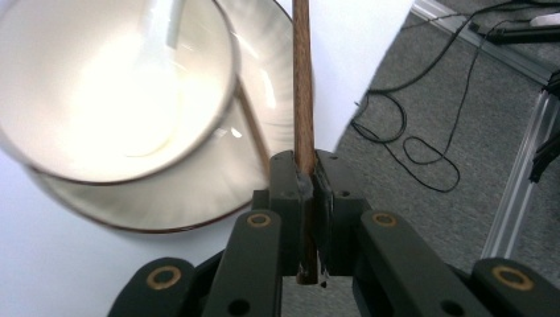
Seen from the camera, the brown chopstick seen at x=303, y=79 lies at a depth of 4.3 inches.
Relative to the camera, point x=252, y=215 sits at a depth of 2.9 inches.
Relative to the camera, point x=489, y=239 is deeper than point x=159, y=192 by 28.2 inches.
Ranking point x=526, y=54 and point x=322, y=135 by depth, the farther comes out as point x=526, y=54.
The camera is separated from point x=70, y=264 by 7.1 inches.
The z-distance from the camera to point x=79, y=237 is 7.2 inches.
